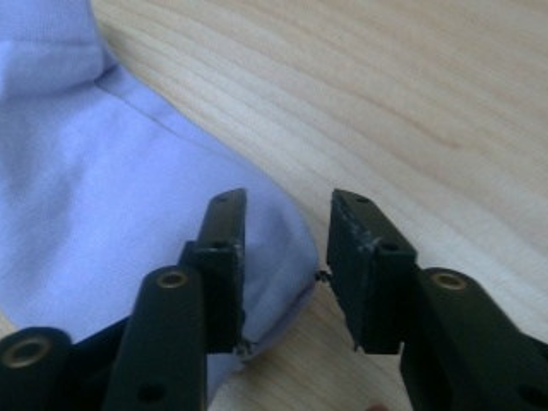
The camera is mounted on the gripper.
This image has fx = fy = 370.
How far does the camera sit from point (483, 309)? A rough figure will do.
about 63mm
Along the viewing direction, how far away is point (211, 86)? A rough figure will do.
about 151mm
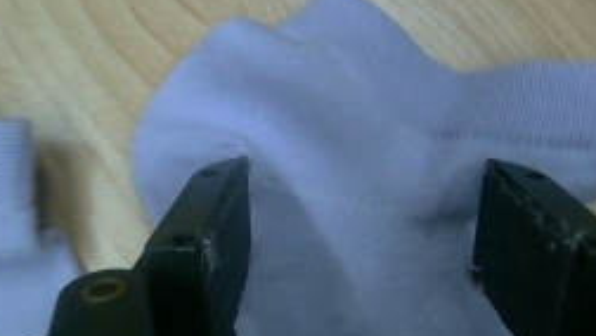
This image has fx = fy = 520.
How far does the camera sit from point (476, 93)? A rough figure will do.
about 98mm
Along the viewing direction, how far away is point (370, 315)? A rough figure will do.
about 103mm
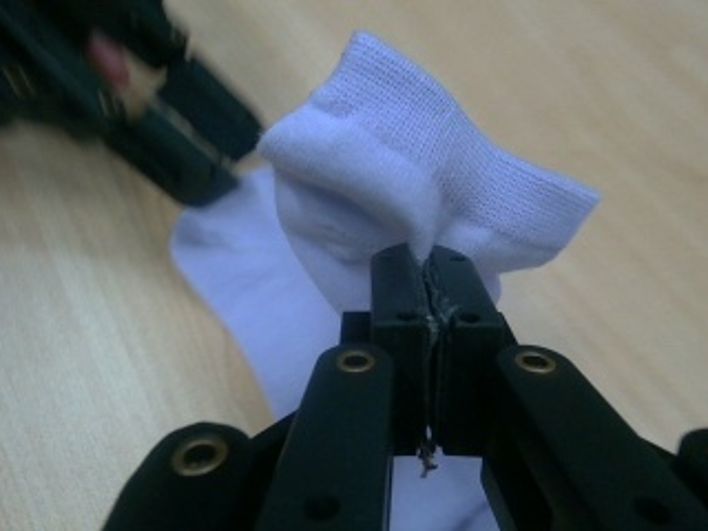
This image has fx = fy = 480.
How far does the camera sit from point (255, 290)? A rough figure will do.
about 180mm
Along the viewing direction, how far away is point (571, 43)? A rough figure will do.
about 260mm
